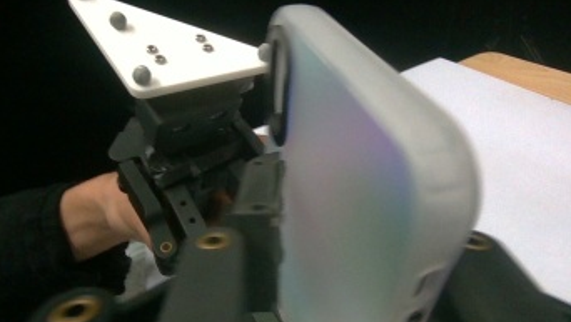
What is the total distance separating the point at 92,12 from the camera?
0.504 feet

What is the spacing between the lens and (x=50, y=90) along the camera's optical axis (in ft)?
2.611

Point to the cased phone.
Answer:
(349, 172)

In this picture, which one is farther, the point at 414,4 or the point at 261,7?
the point at 414,4

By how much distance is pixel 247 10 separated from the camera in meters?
0.955

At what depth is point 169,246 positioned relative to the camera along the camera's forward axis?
16.1 cm

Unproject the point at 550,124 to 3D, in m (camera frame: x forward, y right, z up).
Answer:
(0.391, 0.286, 0.040)

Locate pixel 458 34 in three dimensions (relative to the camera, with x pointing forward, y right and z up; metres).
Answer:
(1.411, 0.673, 0.494)

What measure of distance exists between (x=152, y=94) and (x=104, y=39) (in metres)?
0.034

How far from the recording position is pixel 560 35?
4.045 feet

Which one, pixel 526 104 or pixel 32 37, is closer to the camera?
pixel 526 104

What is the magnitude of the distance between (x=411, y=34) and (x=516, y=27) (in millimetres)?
396

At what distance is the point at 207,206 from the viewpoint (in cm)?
21.2

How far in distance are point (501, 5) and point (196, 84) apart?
1516mm

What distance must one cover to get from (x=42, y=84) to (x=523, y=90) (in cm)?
89.7

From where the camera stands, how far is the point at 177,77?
13.8 centimetres

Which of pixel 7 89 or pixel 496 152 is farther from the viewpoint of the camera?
pixel 7 89

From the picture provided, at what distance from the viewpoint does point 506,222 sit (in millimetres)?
304
